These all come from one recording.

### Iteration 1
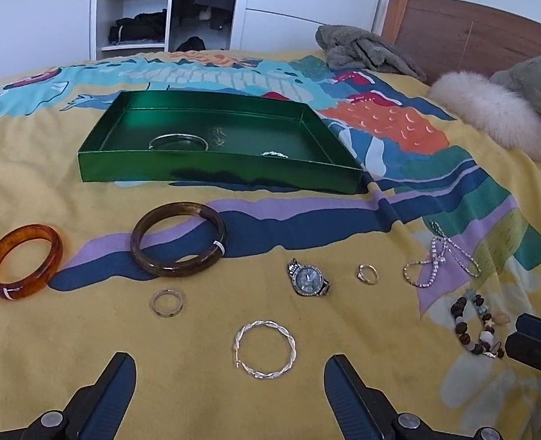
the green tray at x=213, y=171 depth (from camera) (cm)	30.3
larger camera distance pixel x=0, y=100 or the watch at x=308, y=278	pixel x=0, y=100
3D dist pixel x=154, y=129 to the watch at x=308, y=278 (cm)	28.9

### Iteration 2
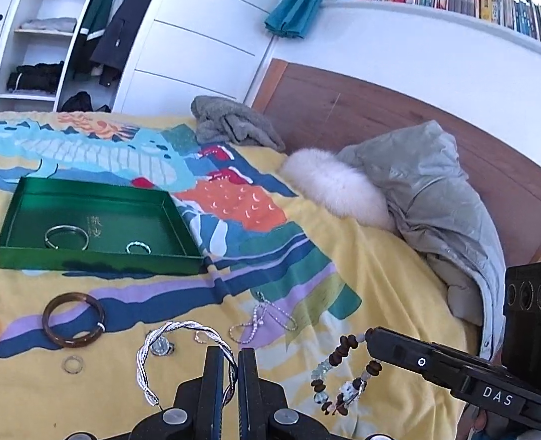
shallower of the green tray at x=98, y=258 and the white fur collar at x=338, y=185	green tray
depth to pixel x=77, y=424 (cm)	18.8
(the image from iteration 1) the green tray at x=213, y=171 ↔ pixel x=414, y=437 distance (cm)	28.1
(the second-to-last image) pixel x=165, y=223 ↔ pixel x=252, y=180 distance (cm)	10.8

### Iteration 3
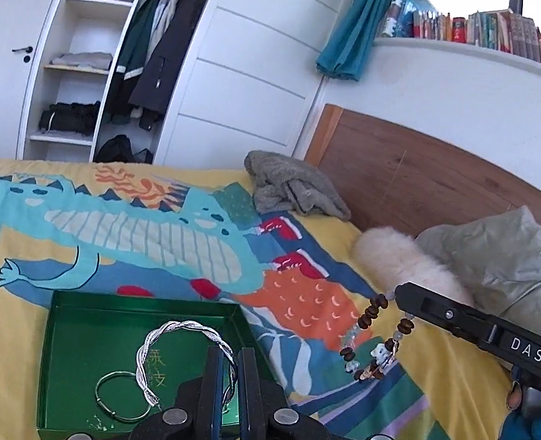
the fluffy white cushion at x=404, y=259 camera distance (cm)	61.4
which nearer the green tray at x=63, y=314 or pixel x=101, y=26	green tray at x=63, y=314

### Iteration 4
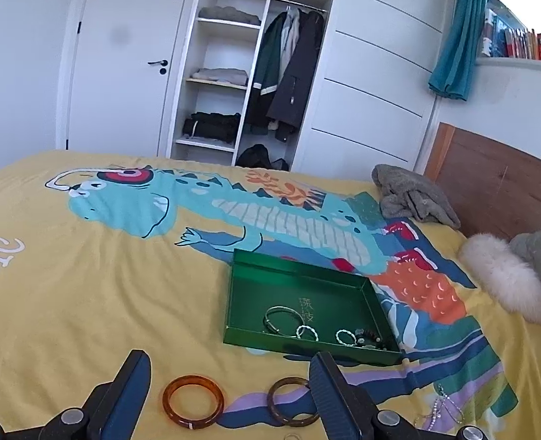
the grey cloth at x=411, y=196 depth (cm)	100.4
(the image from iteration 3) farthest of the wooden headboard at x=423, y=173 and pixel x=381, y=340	wooden headboard at x=423, y=173
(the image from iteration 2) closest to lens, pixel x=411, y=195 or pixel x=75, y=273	pixel x=75, y=273
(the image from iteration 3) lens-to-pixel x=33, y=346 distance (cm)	27.8
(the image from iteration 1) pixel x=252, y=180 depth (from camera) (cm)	31.9
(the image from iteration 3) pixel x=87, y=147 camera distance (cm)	142.1
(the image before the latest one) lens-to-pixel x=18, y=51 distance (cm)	125.3
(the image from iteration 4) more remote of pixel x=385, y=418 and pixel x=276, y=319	pixel x=276, y=319
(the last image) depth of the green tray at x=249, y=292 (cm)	54.4
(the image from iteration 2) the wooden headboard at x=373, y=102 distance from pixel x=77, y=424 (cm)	118.4
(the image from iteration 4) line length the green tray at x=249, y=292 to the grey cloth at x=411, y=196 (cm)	73.9
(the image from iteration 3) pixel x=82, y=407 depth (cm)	24.4
